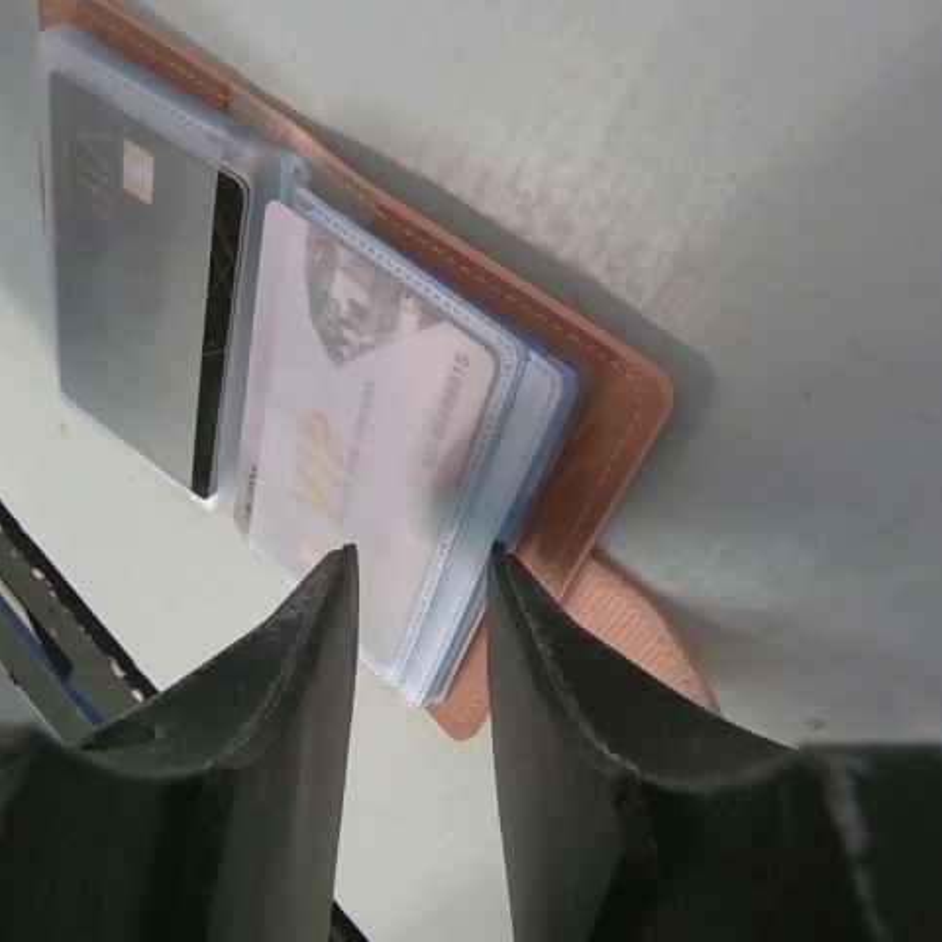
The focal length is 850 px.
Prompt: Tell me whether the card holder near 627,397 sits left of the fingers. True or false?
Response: False

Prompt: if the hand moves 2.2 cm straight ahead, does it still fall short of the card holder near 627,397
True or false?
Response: False

